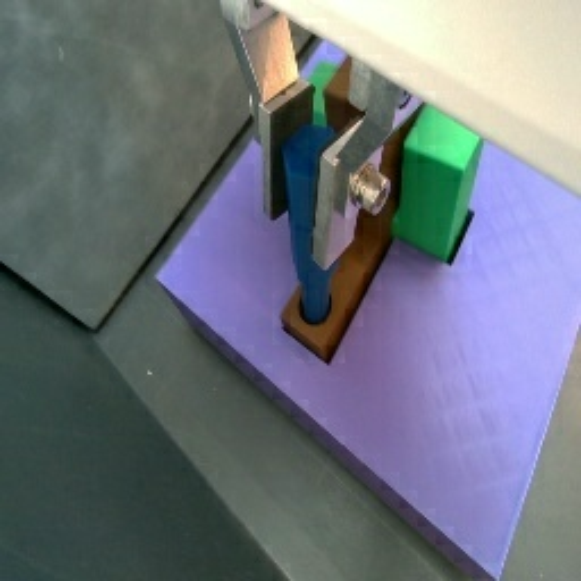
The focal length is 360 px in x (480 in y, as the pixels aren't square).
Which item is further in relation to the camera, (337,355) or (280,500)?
(280,500)

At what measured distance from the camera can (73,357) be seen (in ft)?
0.864

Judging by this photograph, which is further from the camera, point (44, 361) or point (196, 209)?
point (196, 209)

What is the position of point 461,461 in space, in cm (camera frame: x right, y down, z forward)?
(8.3, 5.9, 16.3)

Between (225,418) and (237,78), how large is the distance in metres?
0.261

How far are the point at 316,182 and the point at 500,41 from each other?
0.227 ft

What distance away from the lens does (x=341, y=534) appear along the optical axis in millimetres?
210

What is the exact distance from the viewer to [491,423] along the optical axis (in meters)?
0.167

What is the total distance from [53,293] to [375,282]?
26.4 centimetres

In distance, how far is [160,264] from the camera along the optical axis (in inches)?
13.04

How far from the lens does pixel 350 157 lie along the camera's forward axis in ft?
0.365

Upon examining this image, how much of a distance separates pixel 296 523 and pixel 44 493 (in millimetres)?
136

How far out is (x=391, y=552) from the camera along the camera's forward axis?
0.657 ft

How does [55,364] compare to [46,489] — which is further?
[55,364]

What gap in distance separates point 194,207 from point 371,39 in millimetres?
293

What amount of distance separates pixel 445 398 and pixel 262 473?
0.122 metres

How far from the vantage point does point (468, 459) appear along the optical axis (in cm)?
16.3

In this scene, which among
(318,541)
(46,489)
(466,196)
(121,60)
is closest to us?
(46,489)

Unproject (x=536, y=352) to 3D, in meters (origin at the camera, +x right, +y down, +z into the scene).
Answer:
(0.125, 0.022, 0.174)

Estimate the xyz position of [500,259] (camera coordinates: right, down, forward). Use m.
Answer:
(0.122, -0.014, 0.198)

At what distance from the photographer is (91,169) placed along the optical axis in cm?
31.0

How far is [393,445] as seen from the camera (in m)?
0.173

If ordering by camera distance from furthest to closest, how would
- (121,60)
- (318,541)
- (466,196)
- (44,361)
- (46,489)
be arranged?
1. (121,60)
2. (44,361)
3. (318,541)
4. (466,196)
5. (46,489)
